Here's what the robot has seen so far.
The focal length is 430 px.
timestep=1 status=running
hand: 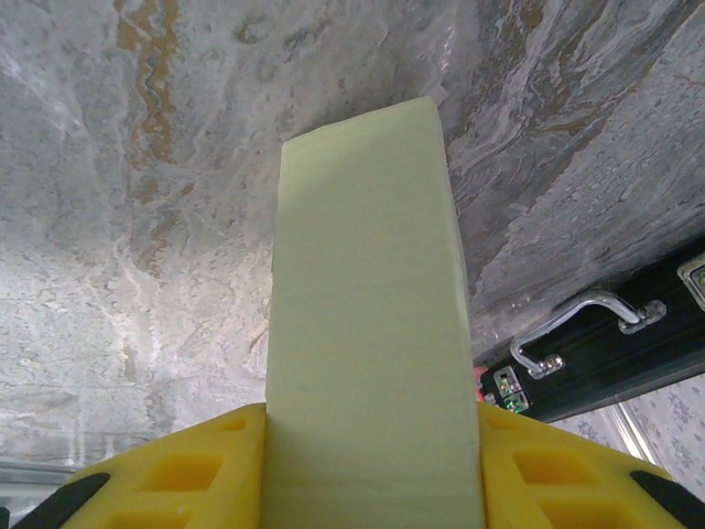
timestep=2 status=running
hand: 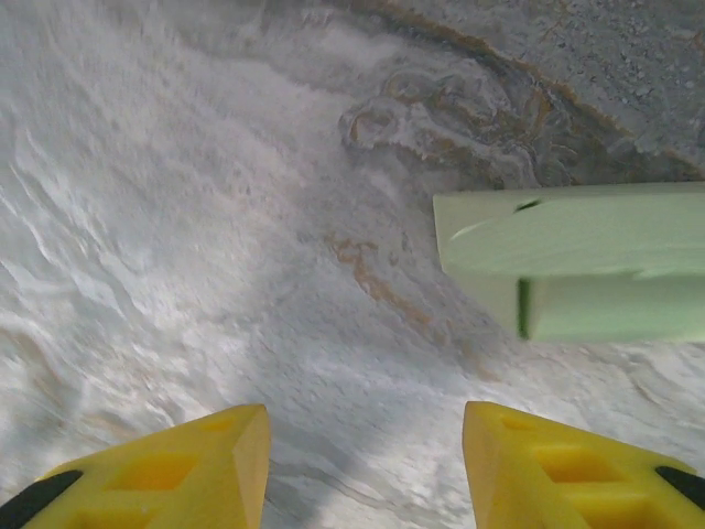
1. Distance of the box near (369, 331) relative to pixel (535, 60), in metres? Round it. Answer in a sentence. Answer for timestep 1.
I get 0.08 m.
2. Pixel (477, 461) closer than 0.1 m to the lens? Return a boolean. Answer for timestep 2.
True
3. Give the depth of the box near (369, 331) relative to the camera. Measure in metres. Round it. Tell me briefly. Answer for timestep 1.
Somewhere near 0.08 m.
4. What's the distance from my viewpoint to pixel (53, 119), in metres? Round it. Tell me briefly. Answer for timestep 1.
About 0.09 m from the camera.
